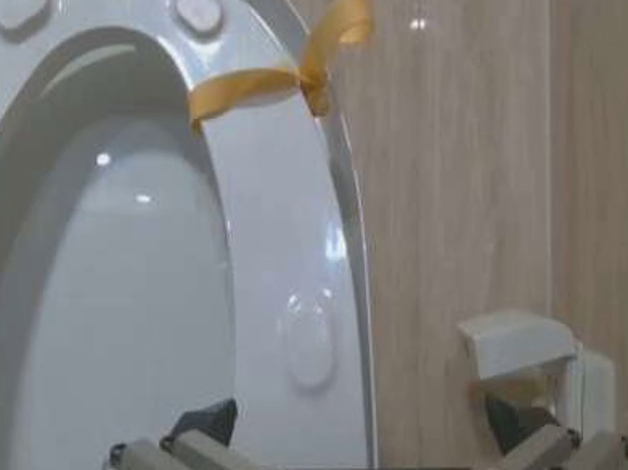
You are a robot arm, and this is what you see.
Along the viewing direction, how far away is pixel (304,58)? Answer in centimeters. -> 38.1cm
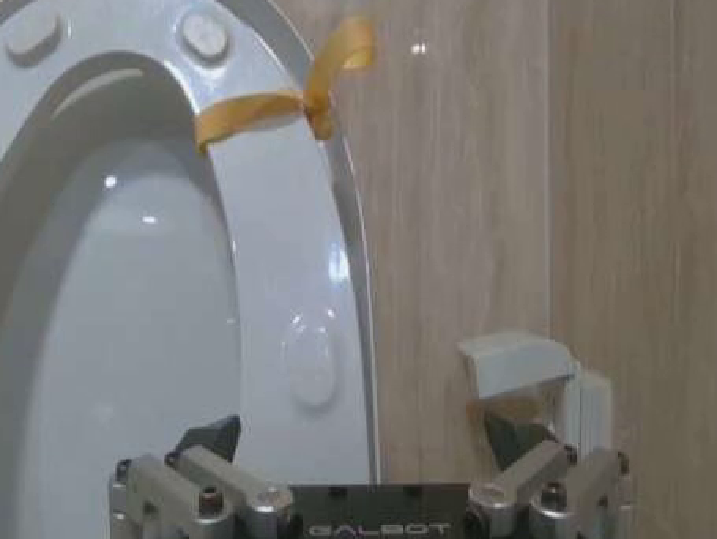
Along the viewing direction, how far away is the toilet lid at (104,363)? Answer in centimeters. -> 40.0cm
